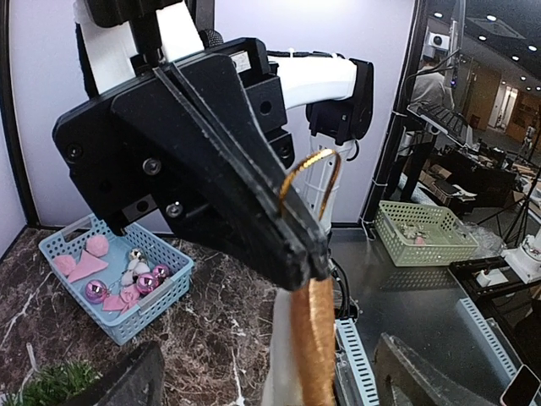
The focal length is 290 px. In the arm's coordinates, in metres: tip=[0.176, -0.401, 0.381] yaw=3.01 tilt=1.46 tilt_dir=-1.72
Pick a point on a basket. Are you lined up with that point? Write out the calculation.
Basket: at (121, 327)
Where the gripper would land if lowered straight down: (270, 357)
Gap right in the image ≈ -0.203 m
Gap up in the image ≈ 0.197 m
Image right, in the arm's axes = (cos(yaw), sin(yaw)) = (cos(3.01), sin(3.01)) = (-0.991, 0.131)
Image up, in the arm's axes = (-sin(yaw), cos(yaw)) = (-0.131, -0.991)
Move = gap right · image right + gap up · image up = -0.203 · (-0.991, 0.131) + 0.197 · (-0.131, -0.991) = (0.175, -0.222) m
Target = tip + move = (0.176, -0.401) + (0.175, -0.222) = (0.351, -0.623) m
Length of the move = √(0.175² + (-0.222)²) = 0.283 m
Lined up (within 0.02 m)? 0.283 ≥ 0.02, so no
